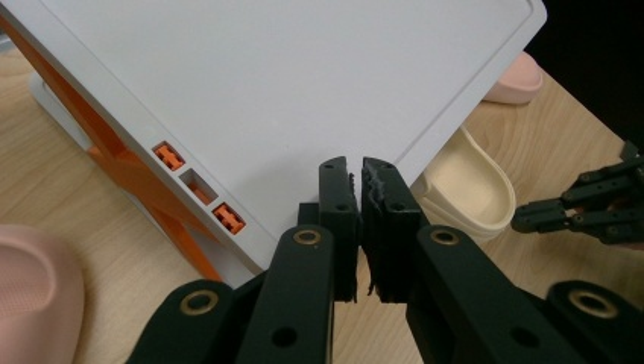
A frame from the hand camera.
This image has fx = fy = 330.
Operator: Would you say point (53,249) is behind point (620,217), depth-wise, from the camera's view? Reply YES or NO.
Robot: NO
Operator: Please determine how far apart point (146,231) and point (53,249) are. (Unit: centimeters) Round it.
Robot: 6cm
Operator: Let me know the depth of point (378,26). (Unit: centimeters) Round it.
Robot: 15cm
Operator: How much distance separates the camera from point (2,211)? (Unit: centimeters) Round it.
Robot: 23cm
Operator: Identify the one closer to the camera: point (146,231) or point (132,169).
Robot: Point (132,169)
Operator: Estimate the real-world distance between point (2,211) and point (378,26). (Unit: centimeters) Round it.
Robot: 28cm
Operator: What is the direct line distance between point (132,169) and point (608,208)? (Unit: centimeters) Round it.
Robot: 36cm
